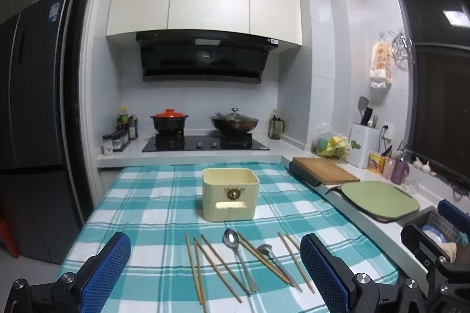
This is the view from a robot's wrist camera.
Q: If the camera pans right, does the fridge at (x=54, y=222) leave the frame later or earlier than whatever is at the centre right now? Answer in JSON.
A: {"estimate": "earlier"}
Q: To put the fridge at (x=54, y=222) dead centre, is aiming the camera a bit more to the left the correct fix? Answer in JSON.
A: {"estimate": "yes"}
